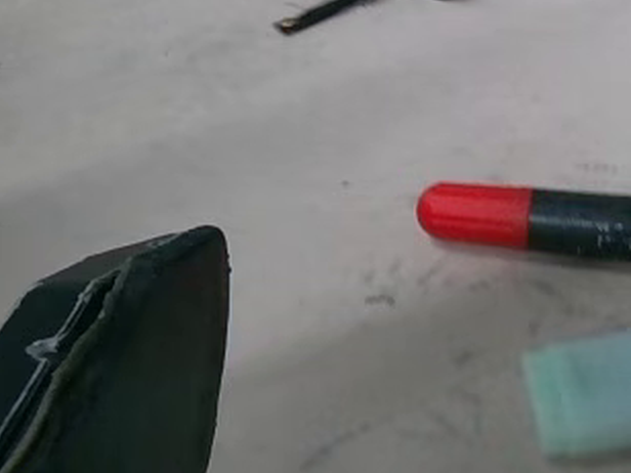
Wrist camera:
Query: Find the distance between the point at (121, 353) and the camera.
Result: 7.3 cm
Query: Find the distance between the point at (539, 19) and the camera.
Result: 32.4 cm
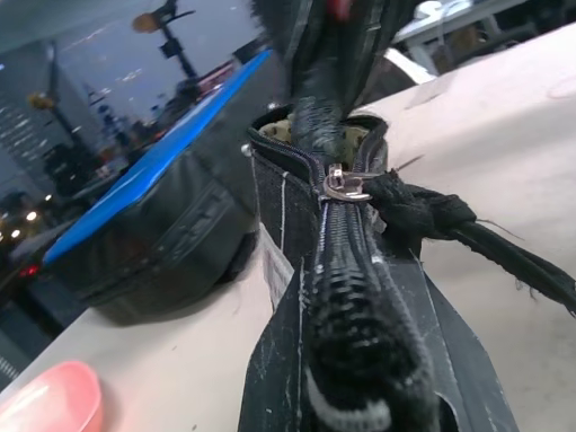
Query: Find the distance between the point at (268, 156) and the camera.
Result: 13.1 cm
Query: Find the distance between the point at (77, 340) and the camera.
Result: 50.8 cm
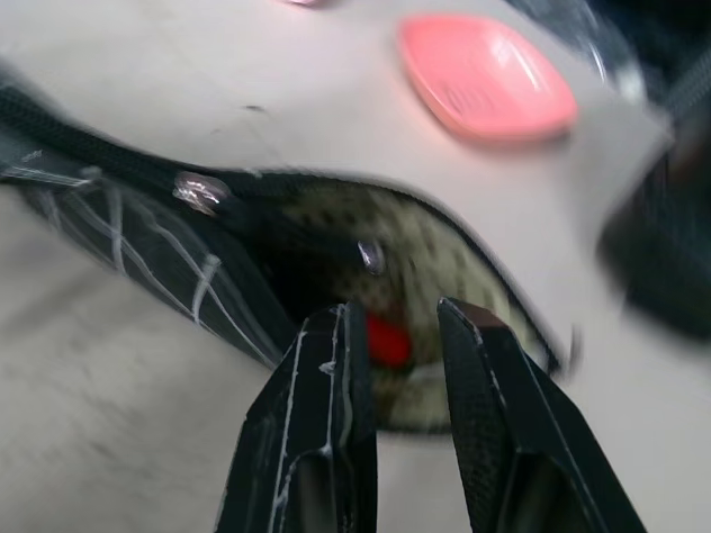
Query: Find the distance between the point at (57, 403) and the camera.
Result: 18.5 cm
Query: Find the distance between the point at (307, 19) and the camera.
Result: 39.2 cm
